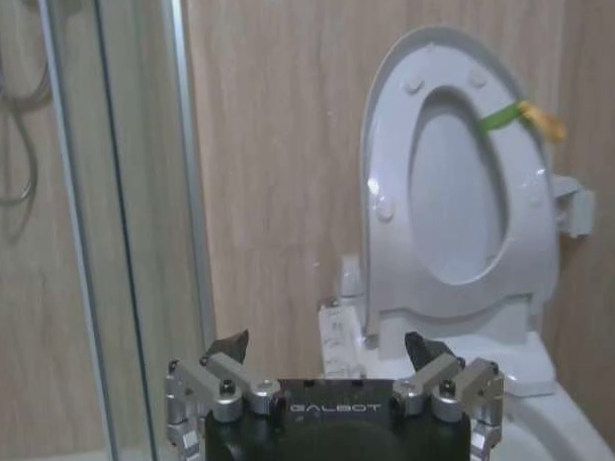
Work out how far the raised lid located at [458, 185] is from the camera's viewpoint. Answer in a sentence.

From the viewpoint of this photo, the raised lid located at [458, 185] is 704 mm away.

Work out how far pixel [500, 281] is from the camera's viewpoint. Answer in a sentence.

From the viewpoint of this photo, pixel [500, 281] is 657 mm away.

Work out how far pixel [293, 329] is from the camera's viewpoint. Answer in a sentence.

From the viewpoint of this photo, pixel [293, 329] is 1023 mm away.

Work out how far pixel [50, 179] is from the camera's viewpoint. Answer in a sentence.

From the viewpoint of this photo, pixel [50, 179] is 937 mm away.

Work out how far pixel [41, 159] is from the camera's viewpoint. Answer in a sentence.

From the viewpoint of this photo, pixel [41, 159] is 930 mm away.

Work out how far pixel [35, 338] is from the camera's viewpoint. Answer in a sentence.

From the viewpoint of this photo, pixel [35, 338] is 976 mm away.

